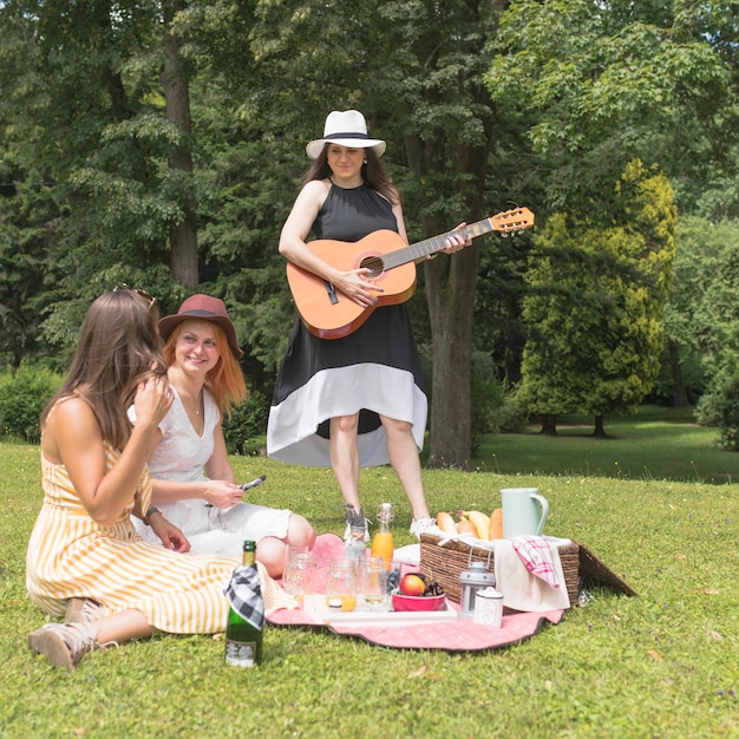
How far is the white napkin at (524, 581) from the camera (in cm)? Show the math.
Opposite edges: (495, 573), (563, 573)
Real size ≈ 28.1 cm
Apparent size = 563 − 495 = 68 px
Focal length ≈ 930 px
Distance = focal length × real size / apparent size = 930 × 28.1 / 68 = 384.3 cm
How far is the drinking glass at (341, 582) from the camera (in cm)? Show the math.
Opposite edges: (344, 558), (343, 611)
Real size ≈ 21.4 cm
Apparent size = √((344 − 343)² + (611 − 558)²) = 53 px
Distance = focal length × real size / apparent size = 930 × 21.4 / 53 = 375.5 cm
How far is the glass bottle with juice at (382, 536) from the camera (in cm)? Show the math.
Opposite edges: (388, 503), (388, 570)
Real size ≈ 30.7 cm
Apparent size = 570 − 503 = 67 px
Distance = focal length × real size / apparent size = 930 × 30.7 / 67 = 426.1 cm
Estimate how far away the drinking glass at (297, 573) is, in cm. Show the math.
Opposite edges: (304, 547), (296, 600)
Real size ≈ 23.0 cm
Apparent size = √((304 − 296)² + (600 − 547)²) = 54 px
Distance = focal length × real size / apparent size = 930 × 23.0 / 54 = 396.1 cm
